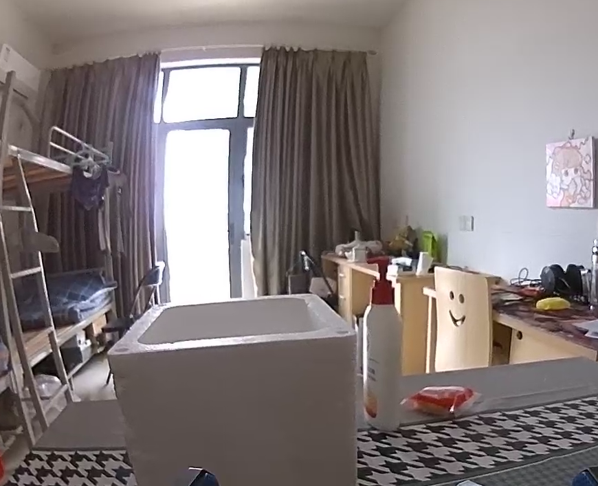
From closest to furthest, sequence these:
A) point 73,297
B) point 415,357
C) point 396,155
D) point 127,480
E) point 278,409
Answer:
1. point 278,409
2. point 127,480
3. point 415,357
4. point 73,297
5. point 396,155

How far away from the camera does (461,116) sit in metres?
2.461

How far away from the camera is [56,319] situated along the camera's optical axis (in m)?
2.711

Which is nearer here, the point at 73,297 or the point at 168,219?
the point at 73,297

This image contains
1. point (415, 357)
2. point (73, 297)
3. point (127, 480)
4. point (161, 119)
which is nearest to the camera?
point (127, 480)

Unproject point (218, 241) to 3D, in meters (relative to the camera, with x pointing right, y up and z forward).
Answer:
(-0.769, 0.035, 4.044)

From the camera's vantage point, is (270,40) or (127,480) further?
(270,40)

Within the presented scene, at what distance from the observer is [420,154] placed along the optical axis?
3.106 meters

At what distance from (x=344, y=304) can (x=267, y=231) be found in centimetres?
120.8

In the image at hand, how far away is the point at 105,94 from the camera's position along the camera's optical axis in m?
3.682

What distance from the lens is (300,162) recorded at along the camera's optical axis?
3963mm

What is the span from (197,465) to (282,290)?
3.632m

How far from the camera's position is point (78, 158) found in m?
2.715

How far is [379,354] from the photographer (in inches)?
17.58

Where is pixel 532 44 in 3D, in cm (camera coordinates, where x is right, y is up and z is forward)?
(105.5, 107.3, 172.8)

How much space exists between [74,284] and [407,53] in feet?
11.132

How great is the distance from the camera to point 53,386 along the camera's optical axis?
6.490 feet

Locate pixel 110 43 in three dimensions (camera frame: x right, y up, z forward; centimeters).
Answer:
(-198.2, 210.4, 367.3)

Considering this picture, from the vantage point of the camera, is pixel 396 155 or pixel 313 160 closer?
pixel 396 155

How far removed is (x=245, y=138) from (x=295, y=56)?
938mm

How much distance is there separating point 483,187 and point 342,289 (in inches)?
51.75

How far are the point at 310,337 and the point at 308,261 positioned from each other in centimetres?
317.3

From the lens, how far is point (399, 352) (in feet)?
1.468
